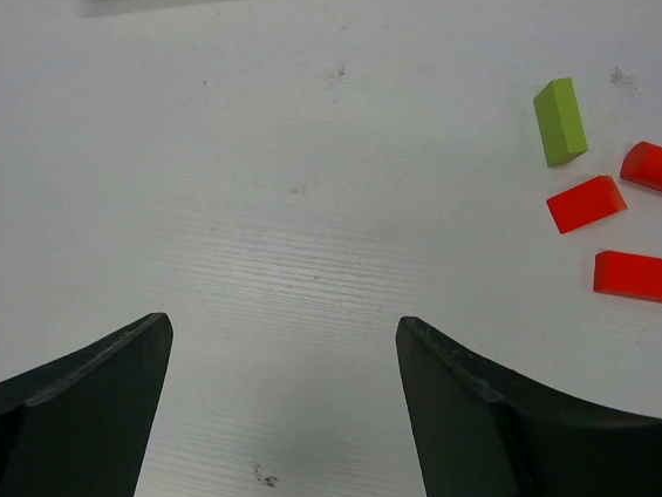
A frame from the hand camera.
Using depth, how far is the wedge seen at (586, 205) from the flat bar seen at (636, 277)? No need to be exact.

0.05 m.

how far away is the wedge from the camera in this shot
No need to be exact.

0.29 m.

